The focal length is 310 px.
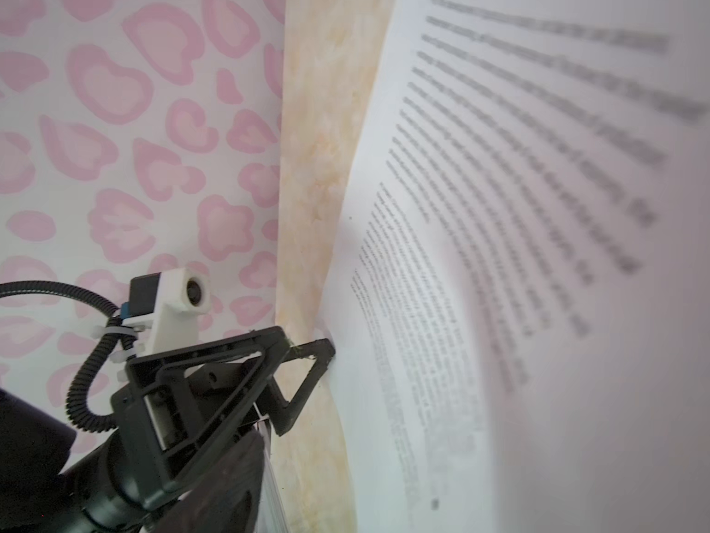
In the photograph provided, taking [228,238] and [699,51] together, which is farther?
[228,238]

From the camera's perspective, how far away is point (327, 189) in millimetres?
259

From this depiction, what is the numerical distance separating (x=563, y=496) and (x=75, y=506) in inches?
10.22

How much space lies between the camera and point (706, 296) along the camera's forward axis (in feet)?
0.211

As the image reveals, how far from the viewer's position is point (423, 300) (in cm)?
15.6

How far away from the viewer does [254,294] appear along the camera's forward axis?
0.518m

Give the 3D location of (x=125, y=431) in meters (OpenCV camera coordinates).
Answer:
(-0.113, 0.077, 0.164)

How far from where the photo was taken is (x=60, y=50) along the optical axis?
1.134 feet

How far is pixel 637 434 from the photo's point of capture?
0.252 feet

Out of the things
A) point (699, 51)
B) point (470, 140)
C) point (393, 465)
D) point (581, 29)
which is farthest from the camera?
point (393, 465)

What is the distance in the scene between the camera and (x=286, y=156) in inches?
14.03

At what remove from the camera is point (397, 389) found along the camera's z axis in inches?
7.12

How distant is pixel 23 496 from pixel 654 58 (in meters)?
0.322

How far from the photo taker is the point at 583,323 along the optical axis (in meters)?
0.088

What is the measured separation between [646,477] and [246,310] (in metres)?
0.513

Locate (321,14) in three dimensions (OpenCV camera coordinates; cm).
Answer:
(-2.6, -18.9, 25.4)

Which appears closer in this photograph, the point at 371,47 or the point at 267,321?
the point at 371,47

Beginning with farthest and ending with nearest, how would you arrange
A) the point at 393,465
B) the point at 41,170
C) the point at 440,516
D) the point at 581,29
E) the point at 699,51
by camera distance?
1. the point at 41,170
2. the point at 393,465
3. the point at 440,516
4. the point at 581,29
5. the point at 699,51

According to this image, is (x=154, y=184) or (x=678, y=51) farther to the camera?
(x=154, y=184)

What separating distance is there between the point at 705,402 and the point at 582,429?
0.032 meters

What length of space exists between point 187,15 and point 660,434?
50.6 cm

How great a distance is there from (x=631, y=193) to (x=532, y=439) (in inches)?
3.26

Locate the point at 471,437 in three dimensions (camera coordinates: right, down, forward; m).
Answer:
(0.052, 0.071, 0.131)
